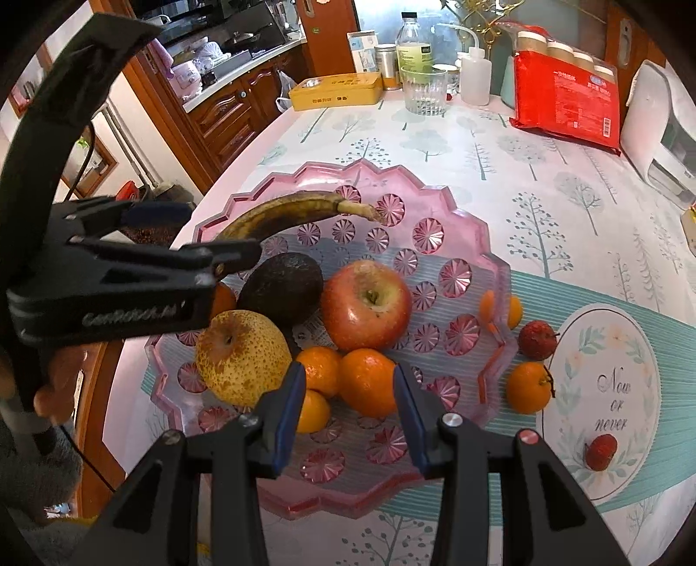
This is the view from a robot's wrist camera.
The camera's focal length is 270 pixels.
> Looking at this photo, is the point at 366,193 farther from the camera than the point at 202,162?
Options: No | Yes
No
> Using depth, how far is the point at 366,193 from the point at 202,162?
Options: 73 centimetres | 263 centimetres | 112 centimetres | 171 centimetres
112 centimetres
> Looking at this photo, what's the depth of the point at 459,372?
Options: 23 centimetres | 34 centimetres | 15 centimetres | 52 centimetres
15 centimetres
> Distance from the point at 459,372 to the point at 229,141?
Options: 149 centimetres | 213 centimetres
149 centimetres
